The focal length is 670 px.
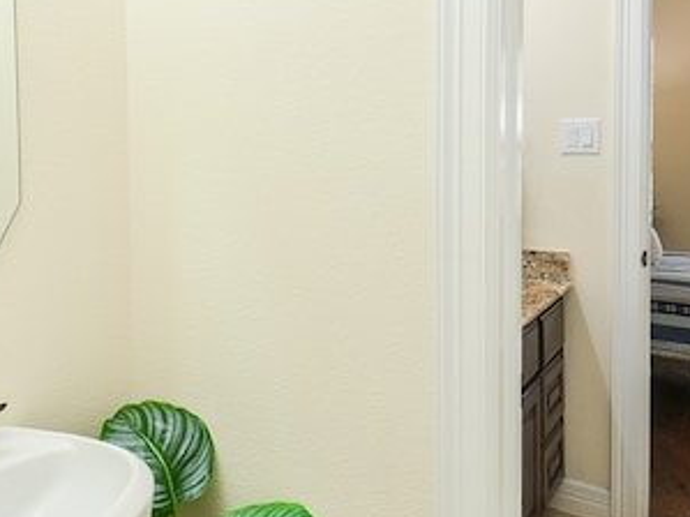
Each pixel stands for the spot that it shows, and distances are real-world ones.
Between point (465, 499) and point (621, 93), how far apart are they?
1.67 metres

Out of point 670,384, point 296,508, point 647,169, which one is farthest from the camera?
point 670,384

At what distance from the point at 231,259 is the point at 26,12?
2.03 feet

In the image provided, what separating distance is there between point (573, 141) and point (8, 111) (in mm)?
1951

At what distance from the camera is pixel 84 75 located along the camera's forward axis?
130 centimetres

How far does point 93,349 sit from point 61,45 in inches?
24.9

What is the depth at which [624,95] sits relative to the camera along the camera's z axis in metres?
2.32

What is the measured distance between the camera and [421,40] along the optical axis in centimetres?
112

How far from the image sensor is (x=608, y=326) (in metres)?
2.49

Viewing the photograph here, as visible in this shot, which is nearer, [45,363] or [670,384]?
[45,363]

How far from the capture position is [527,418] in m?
2.11

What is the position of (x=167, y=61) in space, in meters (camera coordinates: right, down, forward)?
(-0.38, -0.42, 1.35)

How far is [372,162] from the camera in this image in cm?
119

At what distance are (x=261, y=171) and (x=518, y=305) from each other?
52 cm

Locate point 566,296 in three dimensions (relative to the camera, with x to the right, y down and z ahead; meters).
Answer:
(0.79, 0.13, 2.55)

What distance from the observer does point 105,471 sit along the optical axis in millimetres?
1121

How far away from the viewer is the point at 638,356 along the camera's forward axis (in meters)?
2.45

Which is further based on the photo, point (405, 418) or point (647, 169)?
point (647, 169)

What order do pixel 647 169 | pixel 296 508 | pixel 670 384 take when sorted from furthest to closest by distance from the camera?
pixel 670 384
pixel 647 169
pixel 296 508

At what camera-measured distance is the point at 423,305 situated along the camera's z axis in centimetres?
118

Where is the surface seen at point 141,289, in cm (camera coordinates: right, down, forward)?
(-46, 7, 146)

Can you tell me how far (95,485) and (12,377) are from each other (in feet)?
0.92

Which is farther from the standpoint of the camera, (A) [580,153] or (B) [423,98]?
(A) [580,153]
